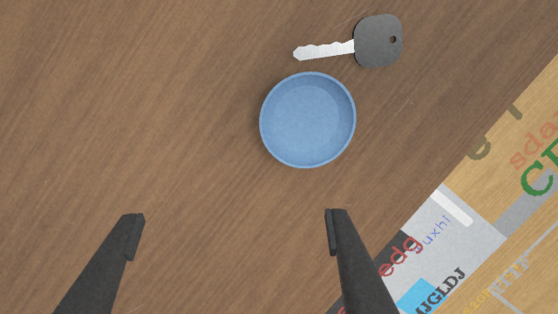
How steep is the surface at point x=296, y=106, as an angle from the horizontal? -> ~0 degrees
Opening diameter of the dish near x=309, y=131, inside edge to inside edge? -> ~2.1 in
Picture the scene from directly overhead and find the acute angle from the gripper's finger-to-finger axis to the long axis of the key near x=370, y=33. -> ~6 degrees
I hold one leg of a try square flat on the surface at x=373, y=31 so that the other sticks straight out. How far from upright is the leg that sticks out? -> ~0 degrees
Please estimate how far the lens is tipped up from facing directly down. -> ~20 degrees
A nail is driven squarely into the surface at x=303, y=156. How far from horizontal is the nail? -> ~52 degrees
